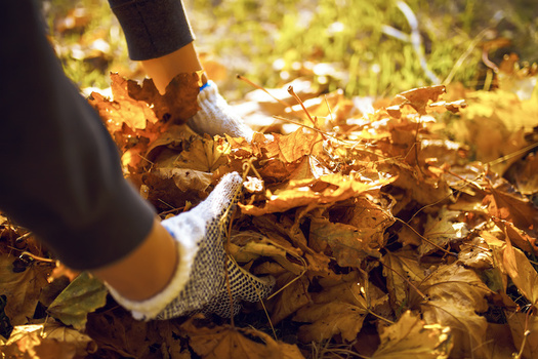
Ranking the surface at (232, 189) and the surface at (4, 166) by distance from the camera, which comes out farther?
The surface at (232, 189).
Distance between the surface at (232, 189) and the maple leaf @ (320, 196) please
104 mm.
Which is the far one, the surface at (319, 234) or the surface at (159, 245)?
The surface at (319, 234).
I'd like the distance from the camera to the maple leaf @ (320, 196).
591 mm.
